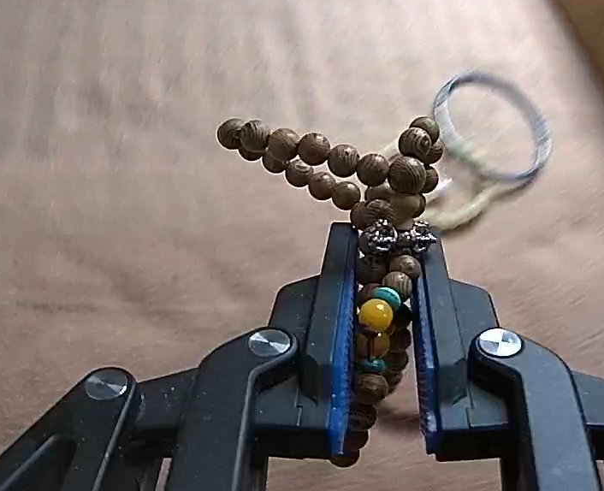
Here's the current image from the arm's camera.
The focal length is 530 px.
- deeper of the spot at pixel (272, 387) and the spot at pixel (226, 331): spot at pixel (226, 331)
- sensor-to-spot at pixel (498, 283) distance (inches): 10
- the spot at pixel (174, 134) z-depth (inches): 9
